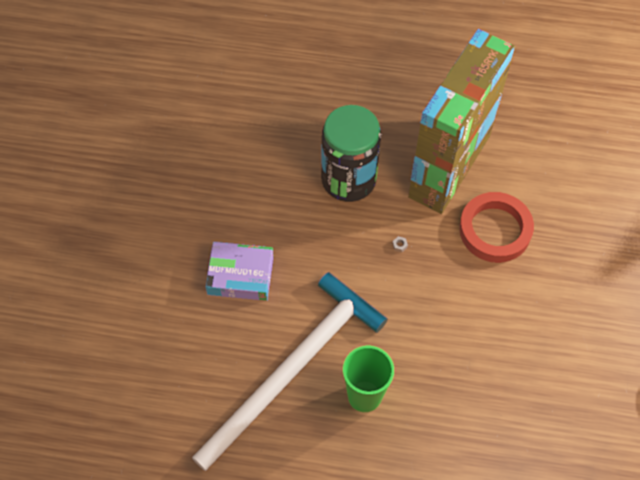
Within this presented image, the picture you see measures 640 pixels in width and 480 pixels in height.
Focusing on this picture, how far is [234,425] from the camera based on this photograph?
135.9cm

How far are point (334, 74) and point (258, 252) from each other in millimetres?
359

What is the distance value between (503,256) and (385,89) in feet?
1.153

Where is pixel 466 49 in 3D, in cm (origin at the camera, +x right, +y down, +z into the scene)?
(20.1, -26.2, 139.7)

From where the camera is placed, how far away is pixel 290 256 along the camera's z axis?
4.934 feet

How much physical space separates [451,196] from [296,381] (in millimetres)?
371

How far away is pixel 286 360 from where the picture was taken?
1406mm

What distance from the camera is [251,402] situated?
1374mm

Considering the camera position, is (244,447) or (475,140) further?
(475,140)

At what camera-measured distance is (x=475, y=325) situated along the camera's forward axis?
1.455 m

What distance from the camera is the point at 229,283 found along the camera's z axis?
1.451 m

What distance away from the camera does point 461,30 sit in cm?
170.0

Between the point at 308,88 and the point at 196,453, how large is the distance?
62.3 centimetres

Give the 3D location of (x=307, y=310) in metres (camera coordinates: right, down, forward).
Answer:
(-0.018, 0.102, 1.464)

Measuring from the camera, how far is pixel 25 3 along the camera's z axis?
1.721 metres

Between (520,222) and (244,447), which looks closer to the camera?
(244,447)
